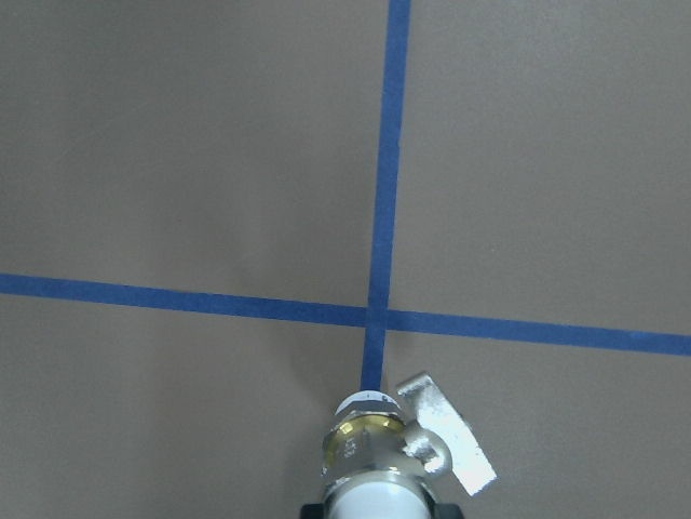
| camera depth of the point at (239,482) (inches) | 10.0 |
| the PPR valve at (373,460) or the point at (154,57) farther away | point at (154,57) |
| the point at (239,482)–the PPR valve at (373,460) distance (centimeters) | 11.7 |
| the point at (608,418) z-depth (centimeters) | 24.6 |
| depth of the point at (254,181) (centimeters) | 23.9 |
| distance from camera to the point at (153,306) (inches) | 9.7 |
